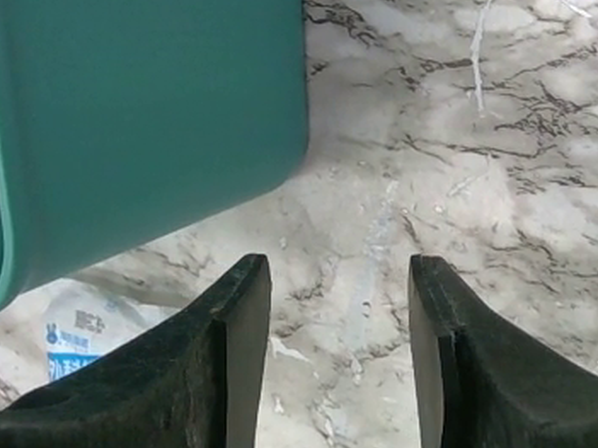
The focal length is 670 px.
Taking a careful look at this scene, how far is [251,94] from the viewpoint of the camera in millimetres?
201

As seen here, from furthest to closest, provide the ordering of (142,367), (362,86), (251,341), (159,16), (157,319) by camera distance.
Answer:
(157,319) > (362,86) > (159,16) > (251,341) > (142,367)

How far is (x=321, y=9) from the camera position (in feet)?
0.737

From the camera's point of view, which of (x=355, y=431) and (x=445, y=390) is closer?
(x=445, y=390)

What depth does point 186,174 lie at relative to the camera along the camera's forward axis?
0.591 feet

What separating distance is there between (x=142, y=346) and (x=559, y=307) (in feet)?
0.497

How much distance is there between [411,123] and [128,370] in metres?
0.151

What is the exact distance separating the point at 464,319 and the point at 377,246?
13.5 cm

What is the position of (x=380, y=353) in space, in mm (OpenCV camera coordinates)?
(30, 47, 246)

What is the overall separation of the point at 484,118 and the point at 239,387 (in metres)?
0.128

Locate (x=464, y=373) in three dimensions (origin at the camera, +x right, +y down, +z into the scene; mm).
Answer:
(22, 20, 89)

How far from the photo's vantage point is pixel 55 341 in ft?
1.034

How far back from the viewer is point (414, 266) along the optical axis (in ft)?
0.457

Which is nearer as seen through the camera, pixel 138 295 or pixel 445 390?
pixel 445 390

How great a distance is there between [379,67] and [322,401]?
5.15 inches

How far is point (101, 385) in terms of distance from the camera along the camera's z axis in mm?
83

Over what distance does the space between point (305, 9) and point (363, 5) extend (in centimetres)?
2.2

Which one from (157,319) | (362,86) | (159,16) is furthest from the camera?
(157,319)

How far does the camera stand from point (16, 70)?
13.2 centimetres

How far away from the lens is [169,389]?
8.1 cm

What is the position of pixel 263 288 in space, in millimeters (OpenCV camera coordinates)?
(-7, 13, 141)

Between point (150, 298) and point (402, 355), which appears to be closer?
point (402, 355)

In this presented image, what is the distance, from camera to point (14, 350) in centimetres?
36.2
